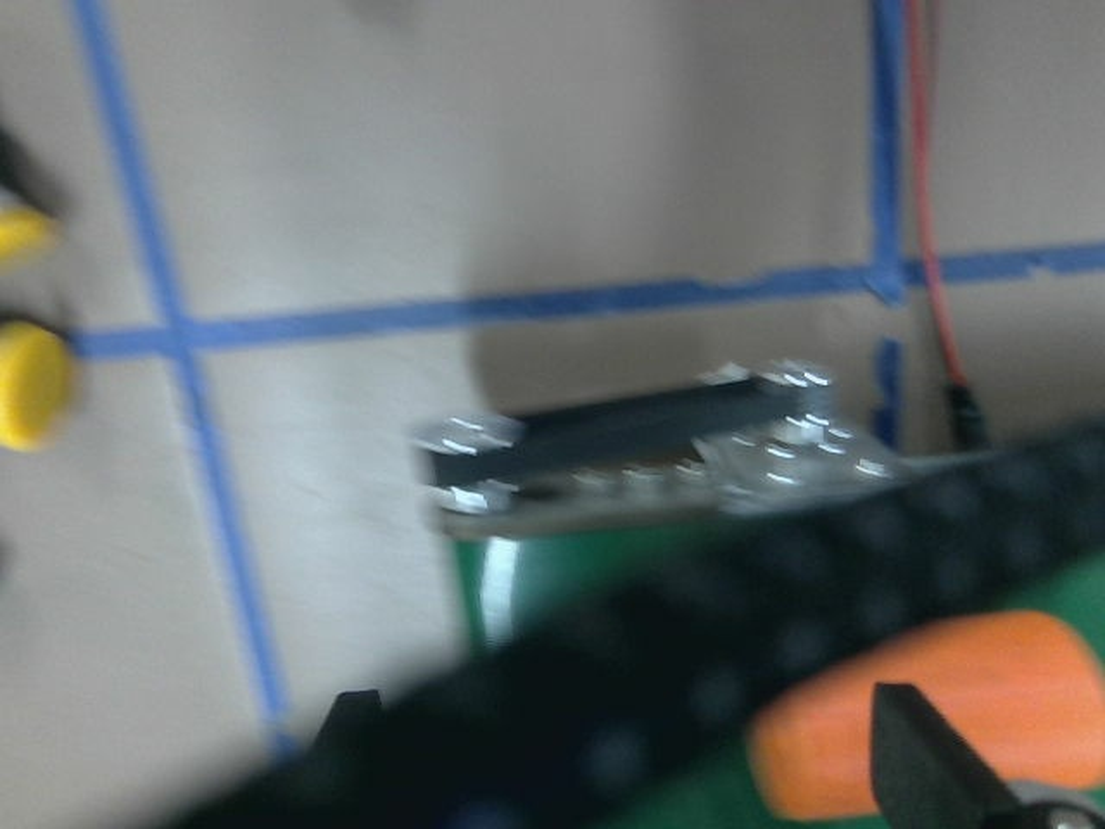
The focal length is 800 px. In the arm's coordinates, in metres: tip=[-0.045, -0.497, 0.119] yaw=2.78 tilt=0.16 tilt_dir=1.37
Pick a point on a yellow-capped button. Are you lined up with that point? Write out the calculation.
Yellow-capped button: pixel (37, 361)
Where the gripper would land: (601, 592)
Gap right in the picture ≈ -0.174 m
Gap up in the picture ≈ 0.051 m
Picture right, in the arm's axes = (cos(yaw), sin(yaw)) = (cos(2.78), sin(2.78)) = (-0.935, 0.354)
Picture up, in the arm's axes = (-sin(yaw), cos(yaw)) = (-0.354, -0.935)
Move = gap right × picture right + gap up × picture up = -0.174 × (-0.935, 0.354) + 0.051 × (-0.354, -0.935) = (0.145, -0.109) m
Target = tip + move = (-0.045, -0.497) + (0.145, -0.109) = (0.100, -0.606) m
Distance to move = √(0.145² + (-0.109)²) = 0.181 m
Lined up (within 0.02 m)? 0.181 ≥ 0.02, so no
